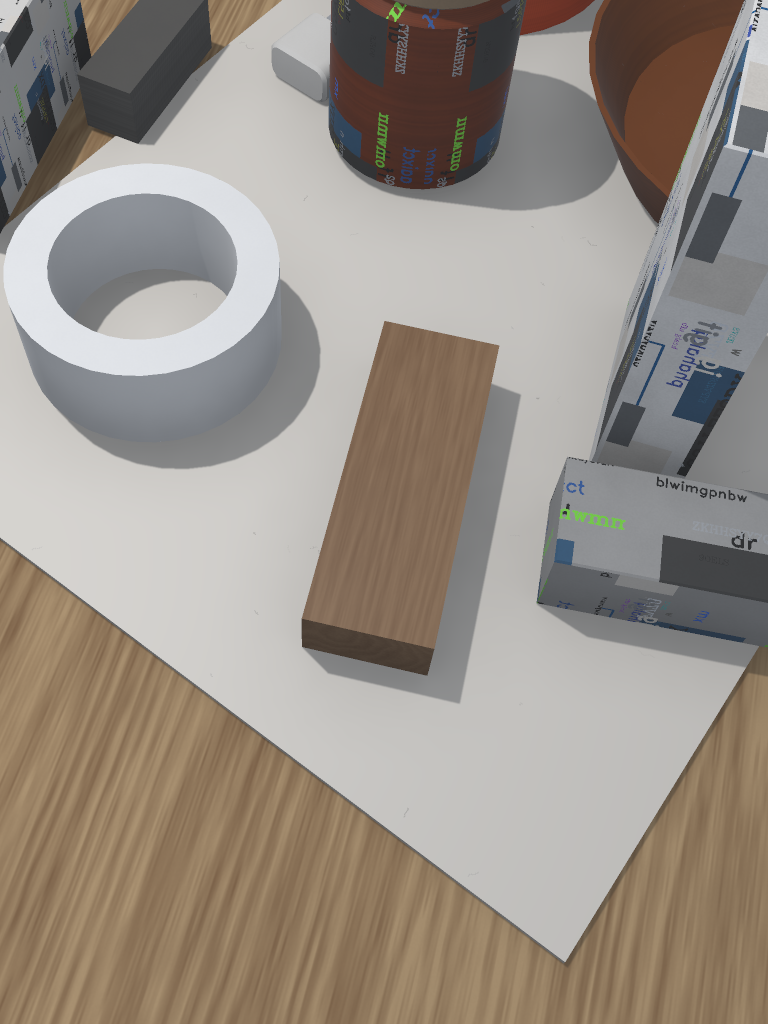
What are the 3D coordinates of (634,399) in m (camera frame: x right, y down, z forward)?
(0.094, -0.042, 0.436)

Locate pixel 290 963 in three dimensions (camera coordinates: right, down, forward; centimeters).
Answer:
(-3.2, 15.3, 39.6)

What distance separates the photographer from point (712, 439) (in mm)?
505

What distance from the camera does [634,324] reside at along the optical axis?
461 millimetres

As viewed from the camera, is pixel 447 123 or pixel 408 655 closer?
pixel 408 655

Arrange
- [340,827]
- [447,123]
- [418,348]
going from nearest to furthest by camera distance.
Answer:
[340,827]
[418,348]
[447,123]

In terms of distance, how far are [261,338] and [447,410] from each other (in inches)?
3.19

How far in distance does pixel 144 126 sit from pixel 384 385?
7.92 inches

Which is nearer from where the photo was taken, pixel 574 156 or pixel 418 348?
pixel 418 348

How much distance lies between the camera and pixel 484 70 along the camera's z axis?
504 mm

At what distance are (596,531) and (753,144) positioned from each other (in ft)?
0.51

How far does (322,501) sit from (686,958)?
0.22 m

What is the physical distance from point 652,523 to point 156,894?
224 millimetres

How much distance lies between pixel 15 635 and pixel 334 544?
0.419 ft

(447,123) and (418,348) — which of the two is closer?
(418,348)

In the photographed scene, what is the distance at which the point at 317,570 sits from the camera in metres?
0.43

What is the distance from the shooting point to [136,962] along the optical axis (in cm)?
39.3

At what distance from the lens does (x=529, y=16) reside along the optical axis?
24.09 inches

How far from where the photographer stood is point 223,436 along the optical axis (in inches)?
19.33

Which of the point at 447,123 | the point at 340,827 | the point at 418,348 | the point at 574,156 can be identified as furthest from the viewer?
the point at 574,156

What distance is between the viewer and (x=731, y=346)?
0.40 m

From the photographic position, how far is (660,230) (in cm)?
46.8

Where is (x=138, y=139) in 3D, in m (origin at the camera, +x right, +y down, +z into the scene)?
(-0.119, -0.181, 0.566)
